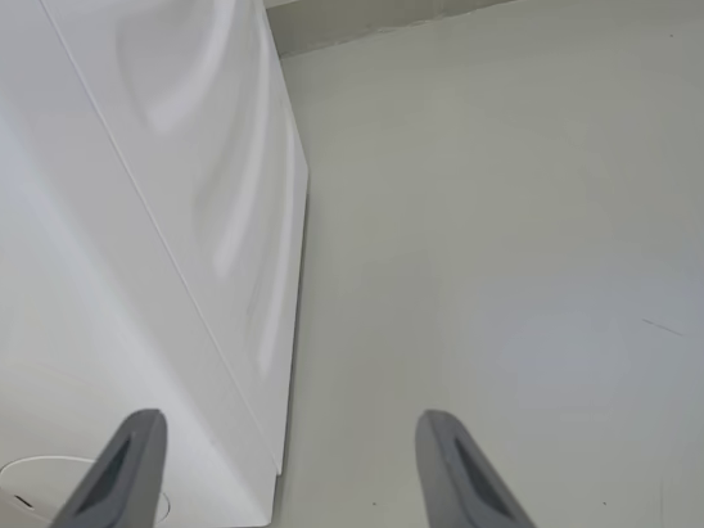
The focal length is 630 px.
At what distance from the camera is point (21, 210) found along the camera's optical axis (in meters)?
0.206

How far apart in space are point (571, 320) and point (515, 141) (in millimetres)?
232

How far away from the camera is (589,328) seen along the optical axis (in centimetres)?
46.6

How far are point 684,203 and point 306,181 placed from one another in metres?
0.333

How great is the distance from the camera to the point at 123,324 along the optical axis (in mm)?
248

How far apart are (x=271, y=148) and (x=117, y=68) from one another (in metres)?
0.255

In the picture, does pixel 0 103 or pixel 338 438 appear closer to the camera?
pixel 0 103

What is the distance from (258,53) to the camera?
1.716ft

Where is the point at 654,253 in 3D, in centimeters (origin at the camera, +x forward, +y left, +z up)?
(50.4, -22.5, 0.6)

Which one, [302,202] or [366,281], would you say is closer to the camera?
[366,281]

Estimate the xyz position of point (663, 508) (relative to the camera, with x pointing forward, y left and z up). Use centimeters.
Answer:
(36.6, -17.6, -13.9)

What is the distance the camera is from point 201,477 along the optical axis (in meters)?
0.335

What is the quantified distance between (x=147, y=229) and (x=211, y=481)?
155 mm

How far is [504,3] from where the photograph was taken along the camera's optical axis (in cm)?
85.6

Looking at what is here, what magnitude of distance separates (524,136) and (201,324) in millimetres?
439

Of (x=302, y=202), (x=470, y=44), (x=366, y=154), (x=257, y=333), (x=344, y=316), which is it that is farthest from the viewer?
(x=470, y=44)

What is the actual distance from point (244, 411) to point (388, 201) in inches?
12.46

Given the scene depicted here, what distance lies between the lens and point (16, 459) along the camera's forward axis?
325mm

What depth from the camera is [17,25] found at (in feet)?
0.650

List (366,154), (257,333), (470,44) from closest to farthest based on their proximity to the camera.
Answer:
(257,333)
(366,154)
(470,44)

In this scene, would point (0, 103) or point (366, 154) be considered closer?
point (0, 103)

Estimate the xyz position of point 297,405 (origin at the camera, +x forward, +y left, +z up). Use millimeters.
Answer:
(470, 41, -107)

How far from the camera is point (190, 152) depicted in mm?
331
